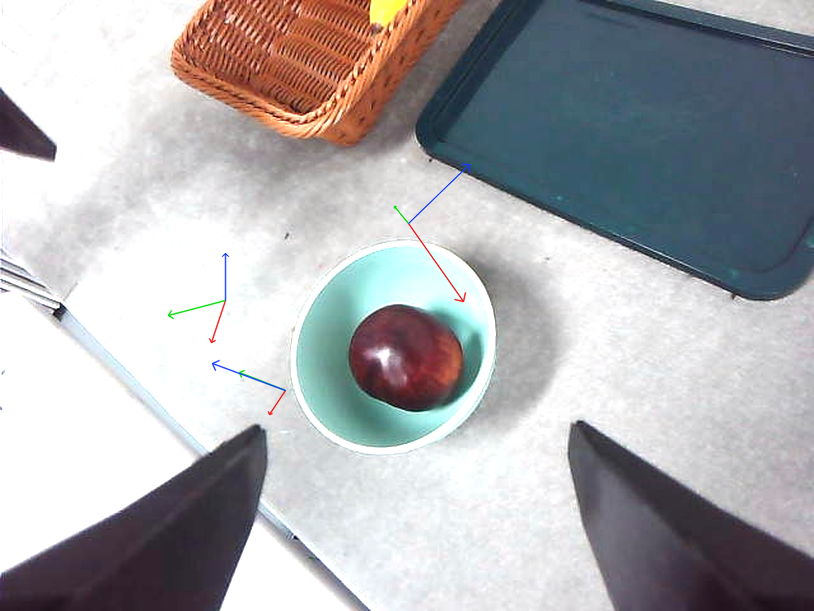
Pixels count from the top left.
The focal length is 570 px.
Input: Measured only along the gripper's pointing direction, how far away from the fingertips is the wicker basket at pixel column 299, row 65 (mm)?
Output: ~421 mm
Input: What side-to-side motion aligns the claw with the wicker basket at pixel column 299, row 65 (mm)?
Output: Left 99 mm
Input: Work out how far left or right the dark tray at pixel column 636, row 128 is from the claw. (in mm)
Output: Right 138 mm
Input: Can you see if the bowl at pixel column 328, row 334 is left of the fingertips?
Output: Yes
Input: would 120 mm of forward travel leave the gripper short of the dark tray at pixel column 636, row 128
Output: Yes
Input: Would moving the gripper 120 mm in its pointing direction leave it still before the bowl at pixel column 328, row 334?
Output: Yes
